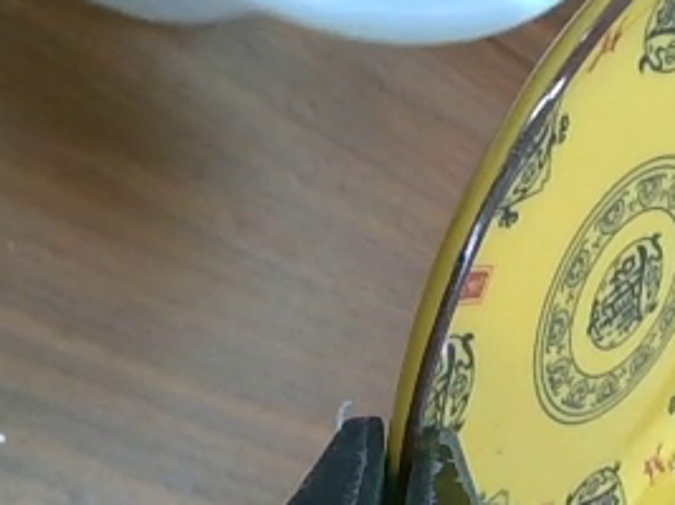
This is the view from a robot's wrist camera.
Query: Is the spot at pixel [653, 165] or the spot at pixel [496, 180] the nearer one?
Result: The spot at pixel [496, 180], by the look of it.
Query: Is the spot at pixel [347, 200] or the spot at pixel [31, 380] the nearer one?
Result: The spot at pixel [31, 380], by the look of it.
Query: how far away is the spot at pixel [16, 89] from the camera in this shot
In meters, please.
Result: It's about 0.321 metres away.
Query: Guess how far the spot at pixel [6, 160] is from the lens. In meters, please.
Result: It's about 0.320 metres away.
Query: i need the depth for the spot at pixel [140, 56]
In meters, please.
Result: Roughly 0.339 metres.
